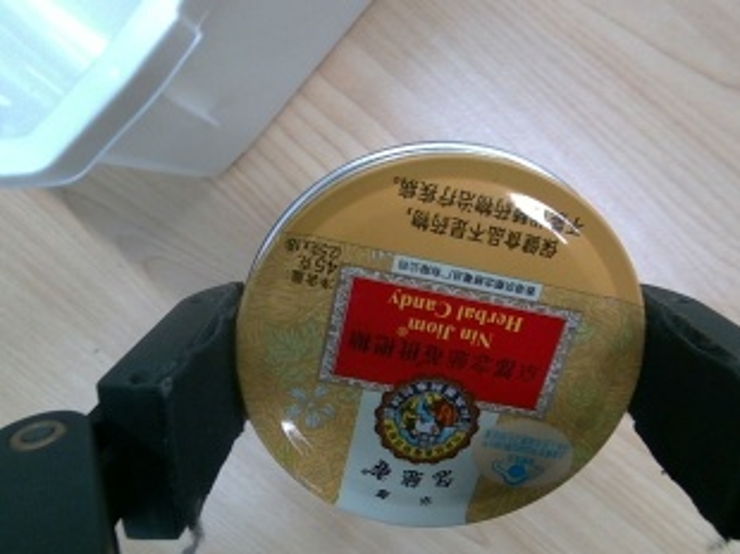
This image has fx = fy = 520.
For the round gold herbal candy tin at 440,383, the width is 2 inches.
